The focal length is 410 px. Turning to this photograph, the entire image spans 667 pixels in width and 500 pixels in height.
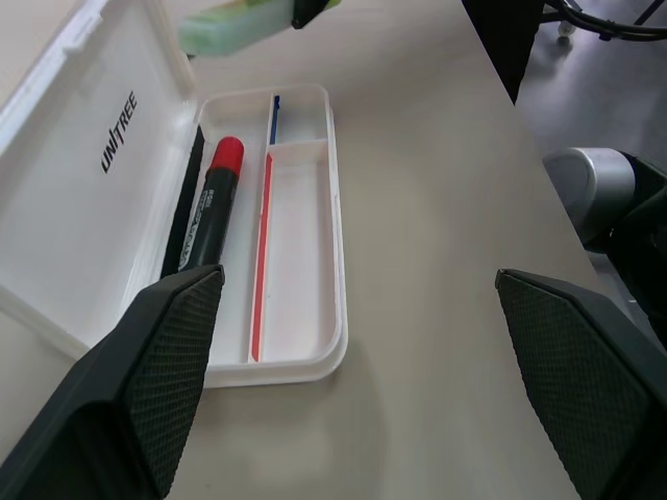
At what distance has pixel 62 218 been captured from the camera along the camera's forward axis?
147 mm

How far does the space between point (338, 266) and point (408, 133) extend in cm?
11.7

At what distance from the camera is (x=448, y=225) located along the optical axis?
203 mm

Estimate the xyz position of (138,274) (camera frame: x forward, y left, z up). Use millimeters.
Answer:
(187, 89, -10)

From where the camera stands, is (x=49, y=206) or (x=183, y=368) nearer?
(x=183, y=368)

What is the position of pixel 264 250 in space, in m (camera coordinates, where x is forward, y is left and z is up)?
(0.202, 0.033, 0.001)

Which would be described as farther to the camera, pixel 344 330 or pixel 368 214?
pixel 368 214

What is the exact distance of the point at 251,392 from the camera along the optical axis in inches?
6.24

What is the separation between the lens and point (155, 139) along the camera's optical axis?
222 mm

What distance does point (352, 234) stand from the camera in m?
0.21

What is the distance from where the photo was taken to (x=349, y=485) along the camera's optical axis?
135 mm

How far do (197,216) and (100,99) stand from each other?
6.6cm

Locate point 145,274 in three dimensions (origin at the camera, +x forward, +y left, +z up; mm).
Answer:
(188, 86, -10)

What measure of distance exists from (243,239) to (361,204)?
6.5cm

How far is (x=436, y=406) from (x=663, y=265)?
24.3 cm

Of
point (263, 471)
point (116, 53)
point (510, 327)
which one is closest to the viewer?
point (510, 327)

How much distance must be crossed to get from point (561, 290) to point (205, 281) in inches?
2.88

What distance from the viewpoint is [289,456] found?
0.14 metres

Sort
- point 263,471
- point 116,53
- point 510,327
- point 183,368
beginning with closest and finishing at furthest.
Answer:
point 183,368
point 510,327
point 263,471
point 116,53

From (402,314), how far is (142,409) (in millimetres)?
125

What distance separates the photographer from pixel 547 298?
3.15 inches

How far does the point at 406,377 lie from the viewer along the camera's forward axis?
0.15 metres

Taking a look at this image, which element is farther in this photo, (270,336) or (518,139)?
(518,139)
